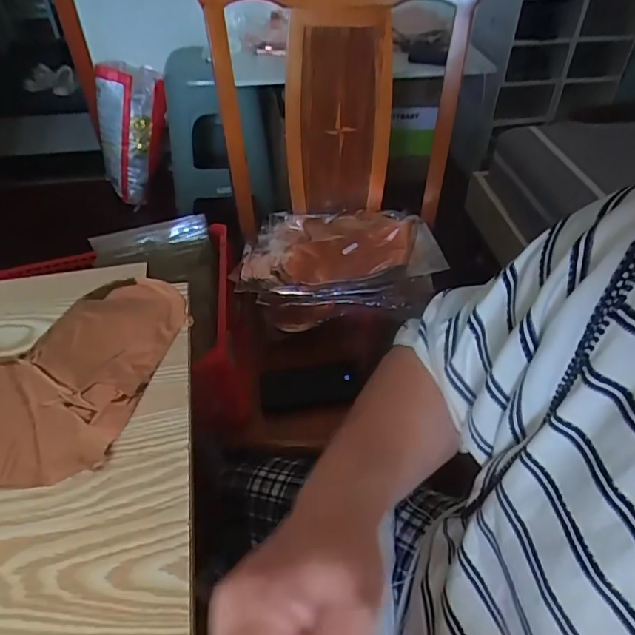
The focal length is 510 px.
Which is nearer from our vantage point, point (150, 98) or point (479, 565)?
point (479, 565)

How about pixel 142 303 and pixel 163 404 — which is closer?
pixel 163 404

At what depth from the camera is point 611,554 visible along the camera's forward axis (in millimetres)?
229

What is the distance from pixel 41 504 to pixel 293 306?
55.0 centimetres

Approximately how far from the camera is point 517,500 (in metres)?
0.288

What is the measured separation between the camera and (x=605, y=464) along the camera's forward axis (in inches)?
9.30

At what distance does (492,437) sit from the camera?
325 millimetres

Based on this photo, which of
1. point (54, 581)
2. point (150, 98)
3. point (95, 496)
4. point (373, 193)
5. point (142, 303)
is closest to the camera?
point (54, 581)

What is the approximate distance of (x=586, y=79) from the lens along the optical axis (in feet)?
7.742

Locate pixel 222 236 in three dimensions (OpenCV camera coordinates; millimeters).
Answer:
(-182, -155, 968)

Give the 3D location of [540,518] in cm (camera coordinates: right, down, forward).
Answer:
(11.9, 10.7, 27.1)

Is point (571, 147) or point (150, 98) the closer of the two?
point (571, 147)

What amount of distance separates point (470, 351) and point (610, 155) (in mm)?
1666

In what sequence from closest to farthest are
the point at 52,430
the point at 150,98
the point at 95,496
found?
1. the point at 95,496
2. the point at 52,430
3. the point at 150,98

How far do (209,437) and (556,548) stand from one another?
55.7 centimetres

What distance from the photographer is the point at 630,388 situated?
0.234 meters

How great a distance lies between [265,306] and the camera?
0.860 metres

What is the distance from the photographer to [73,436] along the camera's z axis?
0.390 metres

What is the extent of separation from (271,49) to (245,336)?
2.082m

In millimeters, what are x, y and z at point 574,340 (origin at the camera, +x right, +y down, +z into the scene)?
(127, 11, 251)

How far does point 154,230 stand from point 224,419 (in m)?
0.407

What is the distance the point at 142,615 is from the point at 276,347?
0.592 meters

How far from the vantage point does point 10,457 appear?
38.1 centimetres
